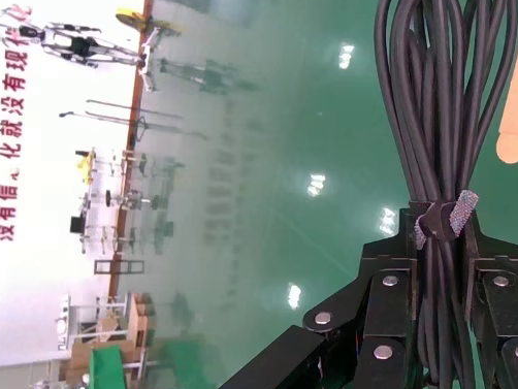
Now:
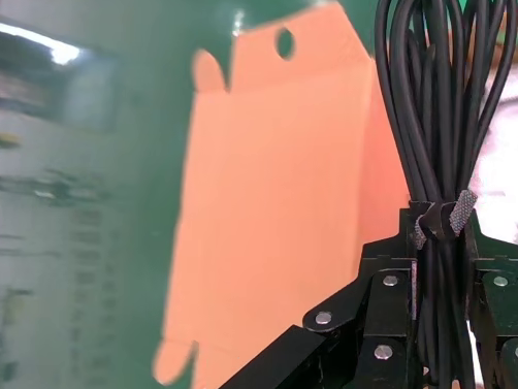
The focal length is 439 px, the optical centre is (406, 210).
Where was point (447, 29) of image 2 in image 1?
moved
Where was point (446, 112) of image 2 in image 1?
moved
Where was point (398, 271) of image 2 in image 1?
on the gripper
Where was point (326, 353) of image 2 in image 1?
on the gripper
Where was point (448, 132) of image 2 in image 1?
moved
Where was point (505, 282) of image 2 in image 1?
on the gripper
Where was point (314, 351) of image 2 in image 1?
on the gripper
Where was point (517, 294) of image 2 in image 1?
on the gripper
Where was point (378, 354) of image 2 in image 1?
on the gripper
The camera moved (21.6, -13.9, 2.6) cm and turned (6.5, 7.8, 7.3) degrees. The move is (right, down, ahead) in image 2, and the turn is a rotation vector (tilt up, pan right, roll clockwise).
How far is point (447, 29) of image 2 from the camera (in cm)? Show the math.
Match in image 1: it moved, so can't triangulate
Estimated depth ≈ 13.8 cm
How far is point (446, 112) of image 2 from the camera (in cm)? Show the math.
Match in image 1: it moved, so can't triangulate
Estimated depth ≈ 14.4 cm
